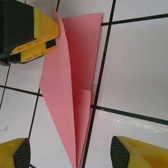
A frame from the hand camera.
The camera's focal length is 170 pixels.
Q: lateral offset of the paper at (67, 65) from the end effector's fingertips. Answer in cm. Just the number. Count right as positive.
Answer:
-0.2
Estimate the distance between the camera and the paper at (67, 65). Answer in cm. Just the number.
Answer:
21.7
